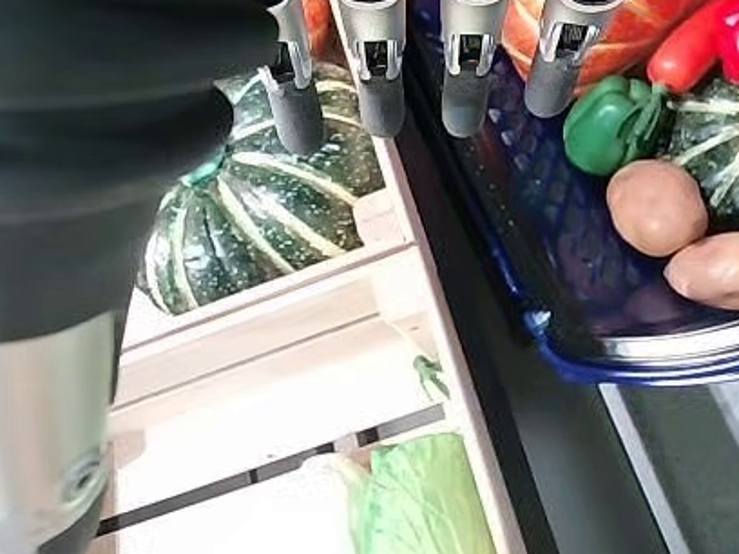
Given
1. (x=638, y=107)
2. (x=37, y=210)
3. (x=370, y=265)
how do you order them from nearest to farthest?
(x=37, y=210), (x=370, y=265), (x=638, y=107)

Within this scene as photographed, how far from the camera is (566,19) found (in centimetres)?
13.3

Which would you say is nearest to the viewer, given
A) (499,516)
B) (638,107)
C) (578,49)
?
(578,49)

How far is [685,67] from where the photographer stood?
0.446 metres

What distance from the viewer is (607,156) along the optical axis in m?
0.491

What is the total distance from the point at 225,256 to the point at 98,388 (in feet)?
1.117

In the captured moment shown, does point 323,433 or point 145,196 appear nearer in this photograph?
point 145,196

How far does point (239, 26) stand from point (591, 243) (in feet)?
1.520

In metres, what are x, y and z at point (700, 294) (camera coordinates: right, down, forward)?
(0.261, 0.013, 0.438)

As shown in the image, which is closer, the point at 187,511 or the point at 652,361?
the point at 652,361

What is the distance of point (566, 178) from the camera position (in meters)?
0.523

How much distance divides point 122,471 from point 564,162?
1.603 feet

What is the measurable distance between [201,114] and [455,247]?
1.054 ft

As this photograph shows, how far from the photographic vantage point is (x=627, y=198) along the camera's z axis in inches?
18.61

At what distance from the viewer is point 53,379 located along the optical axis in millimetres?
74

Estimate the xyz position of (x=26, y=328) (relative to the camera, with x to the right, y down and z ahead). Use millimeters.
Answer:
(-38, 6, 68)

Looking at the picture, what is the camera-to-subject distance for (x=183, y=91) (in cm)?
6.3

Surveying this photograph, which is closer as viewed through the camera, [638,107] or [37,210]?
[37,210]

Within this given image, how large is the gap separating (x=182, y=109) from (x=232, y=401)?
1.594 ft

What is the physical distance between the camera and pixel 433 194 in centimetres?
39.3

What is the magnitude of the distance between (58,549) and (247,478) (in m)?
0.437

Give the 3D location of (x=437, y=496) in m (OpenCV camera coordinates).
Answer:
(0.042, 0.138, 0.363)

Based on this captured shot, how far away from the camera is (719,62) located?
451mm
